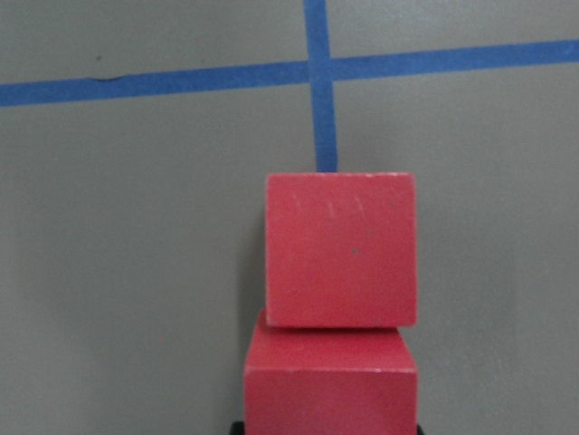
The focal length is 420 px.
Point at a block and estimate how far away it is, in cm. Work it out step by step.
Location: (340, 230)
Opposite edges: (341, 173), (341, 326)
Size in pixels = 326 − 173 = 153 px
Real size ≈ 4.9 cm
Depth = focal length × real size / size in pixels = 420 × 4.9 / 153 = 13.5 cm
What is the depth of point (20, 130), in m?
0.19
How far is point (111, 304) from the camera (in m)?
0.19
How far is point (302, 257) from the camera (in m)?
0.14
